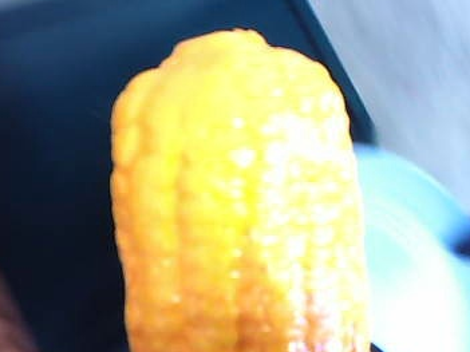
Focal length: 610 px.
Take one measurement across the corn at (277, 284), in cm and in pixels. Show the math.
Actual size ≈ 3.9 cm
Edges: (125, 295), (365, 278)
Size in the image = √((365 − 125)² + (295 − 278)²) = 241 px
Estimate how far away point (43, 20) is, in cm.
29.8
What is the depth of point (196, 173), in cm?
8.9
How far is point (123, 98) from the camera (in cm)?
10.3
